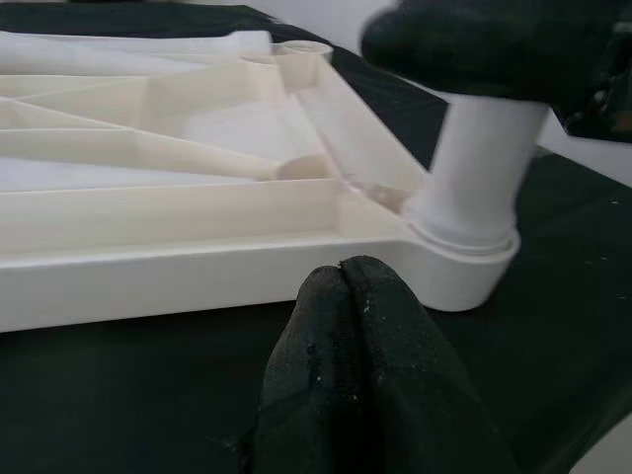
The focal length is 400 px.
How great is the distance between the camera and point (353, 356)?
64 millimetres

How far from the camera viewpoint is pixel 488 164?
0.473ft

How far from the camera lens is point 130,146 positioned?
7.15 inches

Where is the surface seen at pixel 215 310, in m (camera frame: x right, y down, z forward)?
(-0.046, 0.032, 0.174)

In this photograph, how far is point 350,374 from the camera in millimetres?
61

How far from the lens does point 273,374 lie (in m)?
0.064

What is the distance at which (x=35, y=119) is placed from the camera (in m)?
0.197

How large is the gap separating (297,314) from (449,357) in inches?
1.07

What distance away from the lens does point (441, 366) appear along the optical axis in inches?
2.41

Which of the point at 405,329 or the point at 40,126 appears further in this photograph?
the point at 40,126

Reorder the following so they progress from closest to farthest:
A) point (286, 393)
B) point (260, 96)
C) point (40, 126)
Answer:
1. point (286, 393)
2. point (40, 126)
3. point (260, 96)

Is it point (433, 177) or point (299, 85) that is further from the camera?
point (299, 85)

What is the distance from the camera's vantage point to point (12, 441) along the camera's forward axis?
12.8 cm

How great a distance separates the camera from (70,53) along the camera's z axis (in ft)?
0.845

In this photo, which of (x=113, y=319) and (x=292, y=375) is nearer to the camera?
(x=292, y=375)

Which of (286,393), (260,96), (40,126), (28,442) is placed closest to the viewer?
(286,393)

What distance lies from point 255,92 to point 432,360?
0.946ft

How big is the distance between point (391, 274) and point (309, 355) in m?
0.029

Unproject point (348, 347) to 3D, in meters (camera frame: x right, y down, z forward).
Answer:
(0.005, 0.018, 0.065)

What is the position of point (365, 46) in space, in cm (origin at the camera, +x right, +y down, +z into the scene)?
(1.2, -4.8, 10.0)

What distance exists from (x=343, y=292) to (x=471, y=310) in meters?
0.140

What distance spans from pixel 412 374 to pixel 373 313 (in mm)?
14

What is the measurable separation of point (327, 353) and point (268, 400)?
0.037ft
